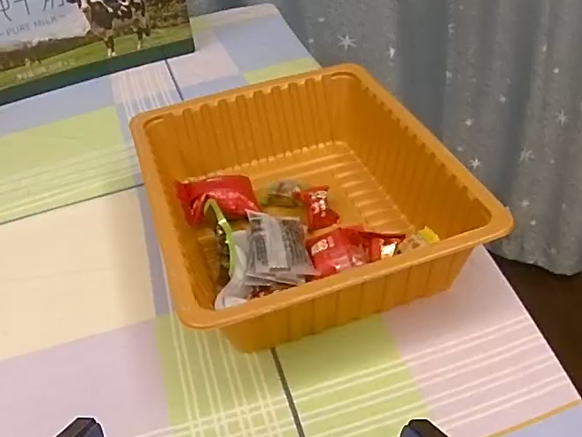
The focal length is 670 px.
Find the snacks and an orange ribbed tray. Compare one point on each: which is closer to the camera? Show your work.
Snacks: pixel (284, 236), depth ≈ 47.3 cm
Orange ribbed tray: pixel (466, 191), depth ≈ 42.8 cm
Depths: 42.8 < 47.3
Closer to the camera: orange ribbed tray
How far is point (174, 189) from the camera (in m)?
0.53
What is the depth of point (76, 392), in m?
0.43
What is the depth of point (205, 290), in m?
0.44
